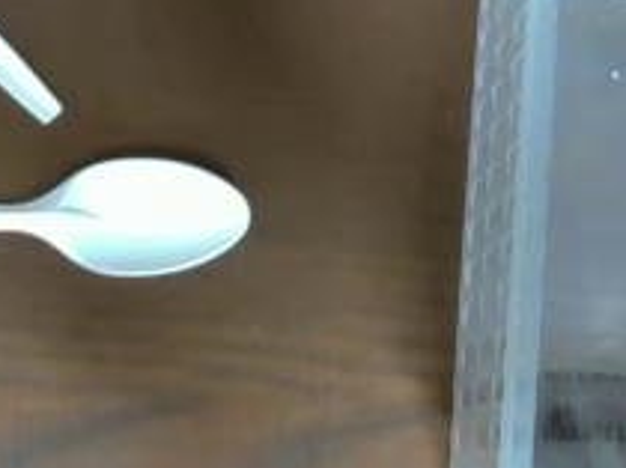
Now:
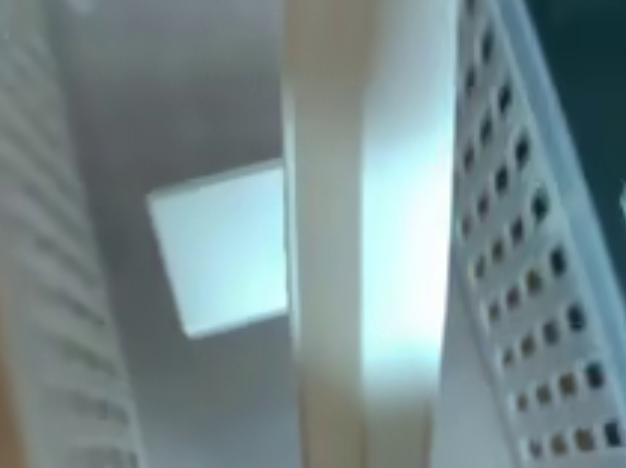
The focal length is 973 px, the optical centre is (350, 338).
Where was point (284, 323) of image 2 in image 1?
[609, 2]
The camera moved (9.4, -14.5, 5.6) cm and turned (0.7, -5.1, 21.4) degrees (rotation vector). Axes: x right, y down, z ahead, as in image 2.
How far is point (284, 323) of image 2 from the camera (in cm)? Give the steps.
In image 1: (609, 2)
Lens distortion: small
Without the rotation = (609, 2) rotated by (-0.7, 5.1, -21.4) degrees = (558, -81)
Shift in y = -81 - 323 = -404 px
Pixels from centre = -81 - 338 = -419 px
Depth = (focal length · move down - pixels from centre · move ahead) / shift = (973 · (-14.5) - (-419) · 5.6) / (-404) = (-14108.5 - (-2346.4)) / (-404) = -11762.1 / (-404) = 29.1 cm
